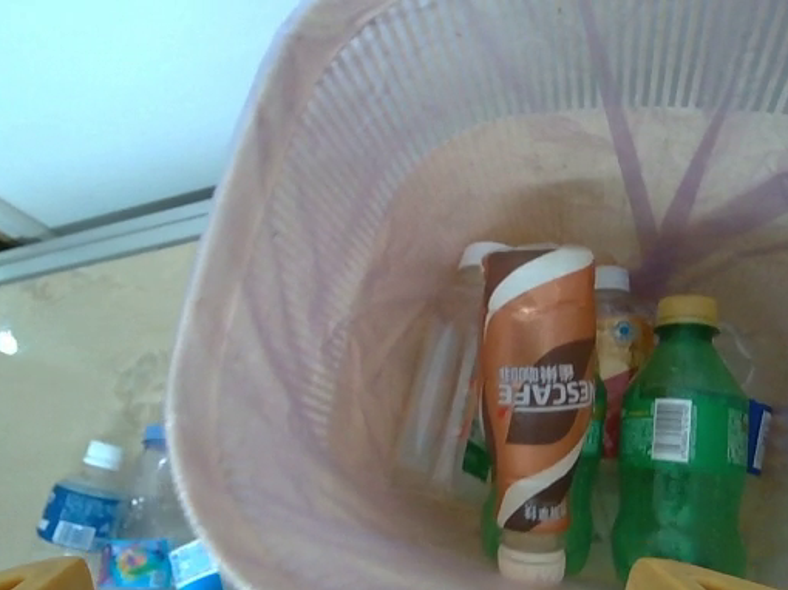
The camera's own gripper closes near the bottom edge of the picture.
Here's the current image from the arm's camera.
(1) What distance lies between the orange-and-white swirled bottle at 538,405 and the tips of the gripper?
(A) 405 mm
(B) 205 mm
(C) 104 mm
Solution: (B)
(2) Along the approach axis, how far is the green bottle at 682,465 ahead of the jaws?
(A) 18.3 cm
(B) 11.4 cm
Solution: (A)
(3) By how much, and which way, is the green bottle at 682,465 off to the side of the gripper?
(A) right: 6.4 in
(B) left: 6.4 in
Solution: (A)
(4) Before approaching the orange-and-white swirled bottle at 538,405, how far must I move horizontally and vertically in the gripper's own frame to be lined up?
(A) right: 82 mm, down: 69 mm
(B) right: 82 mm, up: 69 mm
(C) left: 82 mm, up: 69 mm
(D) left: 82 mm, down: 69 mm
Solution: (A)
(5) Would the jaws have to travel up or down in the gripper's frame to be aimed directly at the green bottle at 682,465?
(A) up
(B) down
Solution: (B)
